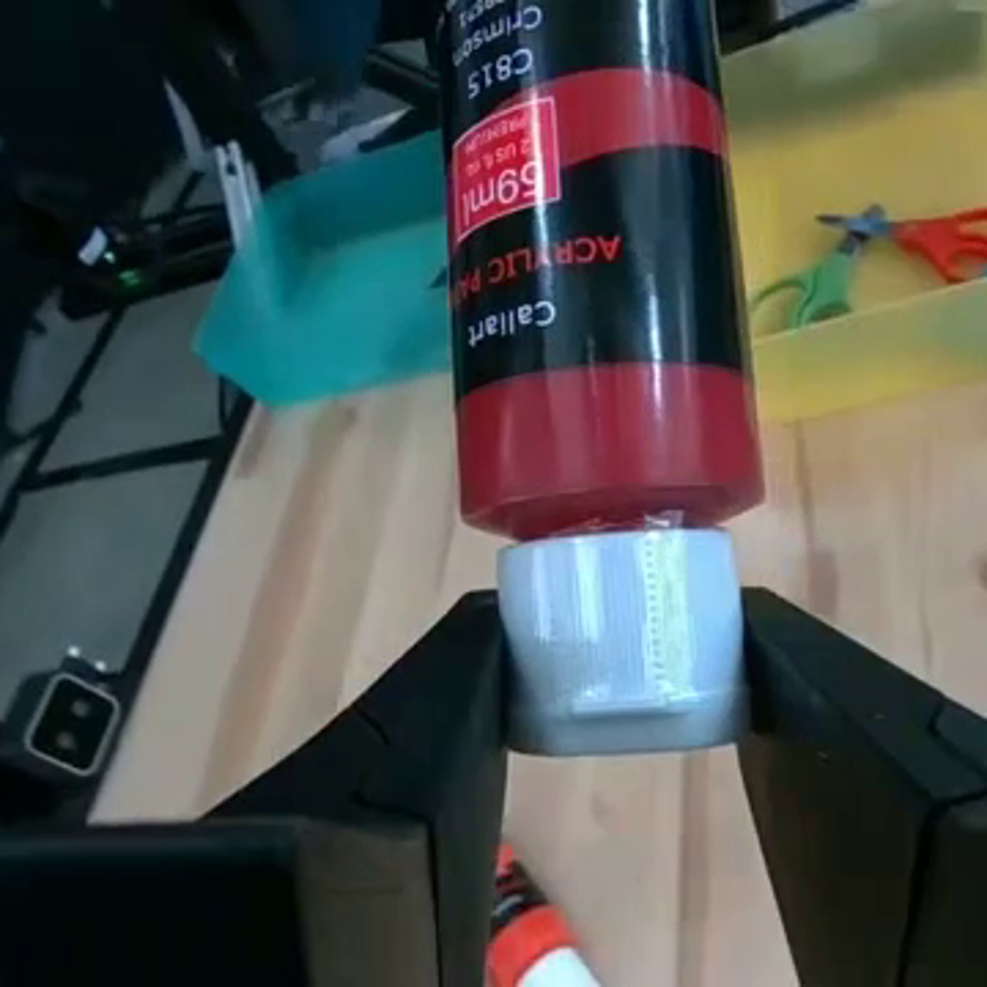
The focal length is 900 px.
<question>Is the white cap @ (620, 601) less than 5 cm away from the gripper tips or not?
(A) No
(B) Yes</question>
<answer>(B)</answer>
